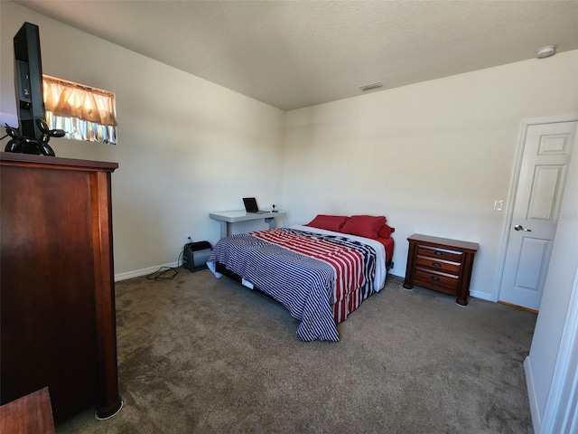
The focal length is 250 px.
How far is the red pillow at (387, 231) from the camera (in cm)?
357.2
